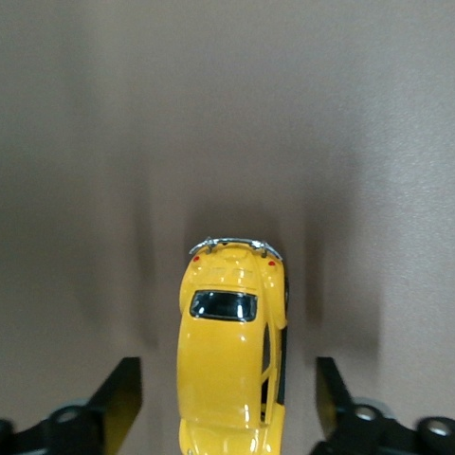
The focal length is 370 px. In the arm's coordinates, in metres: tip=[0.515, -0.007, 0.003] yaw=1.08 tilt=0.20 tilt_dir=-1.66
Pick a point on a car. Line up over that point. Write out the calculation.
Car: pixel (229, 355)
Going straight down, the gripper lands at: (228, 370)
Offset right in the image: about 0.006 m
Offset up in the image: about 0.018 m
Image right, in the arm's axes = (cos(yaw), sin(yaw)) = (cos(1.08), sin(1.08)) = (0.471, 0.882)
Image up, in the arm's axes = (-sin(yaw), cos(yaw)) = (-0.882, 0.471)
Move = offset right * image right + offset up * image up = 0.006 * (0.471, 0.882) + 0.018 * (-0.882, 0.471) = (-0.013, 0.014) m
Target = tip + move = (0.515, -0.007) + (-0.013, 0.014) = (0.502, 0.007) m
Length of the move = sqrt((-0.013)^2 + 0.014^2) = 0.019 m
Lined up to begin with (within 0.02 m)? 0.019 < 0.02, so yes
